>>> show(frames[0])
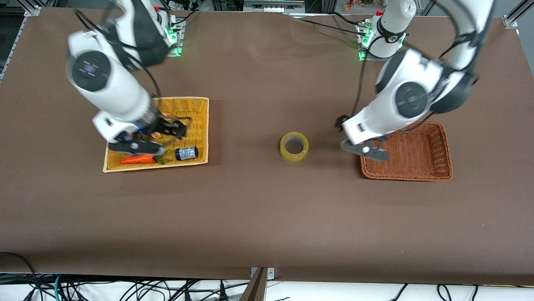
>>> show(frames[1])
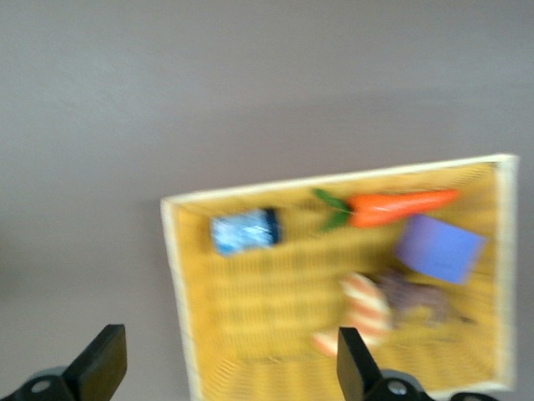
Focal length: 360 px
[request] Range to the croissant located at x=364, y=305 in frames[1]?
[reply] About 45.5 cm.
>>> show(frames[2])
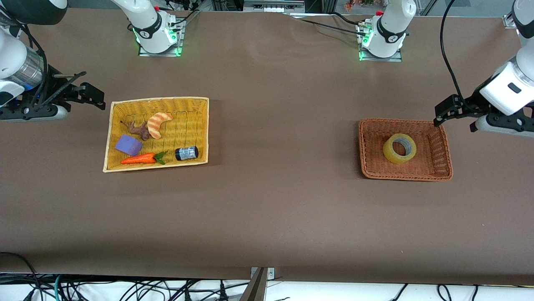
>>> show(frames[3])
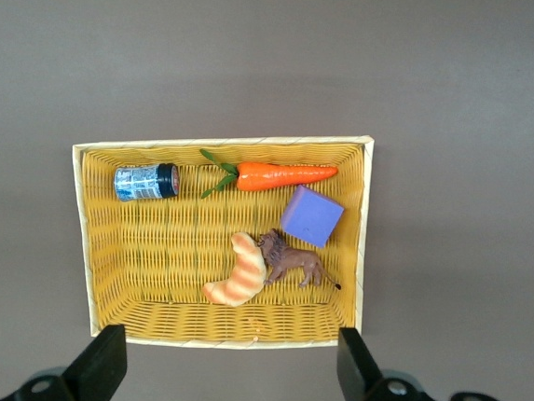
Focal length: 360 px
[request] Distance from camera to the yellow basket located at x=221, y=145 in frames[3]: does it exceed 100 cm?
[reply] No.
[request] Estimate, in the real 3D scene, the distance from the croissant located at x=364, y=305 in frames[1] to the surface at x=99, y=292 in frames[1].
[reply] About 34.9 cm.
